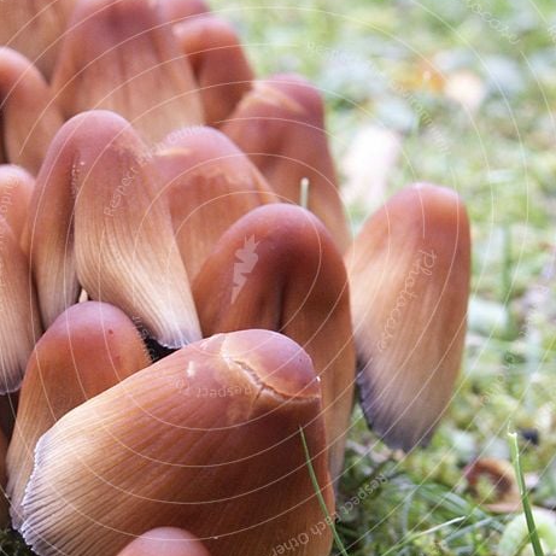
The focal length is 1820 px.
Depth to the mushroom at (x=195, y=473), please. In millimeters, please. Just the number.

215

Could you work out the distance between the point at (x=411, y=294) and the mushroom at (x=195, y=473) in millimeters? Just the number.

49

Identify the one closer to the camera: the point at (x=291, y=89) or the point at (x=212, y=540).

point at (x=212, y=540)

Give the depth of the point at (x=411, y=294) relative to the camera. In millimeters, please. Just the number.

248

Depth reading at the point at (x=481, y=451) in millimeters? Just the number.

301

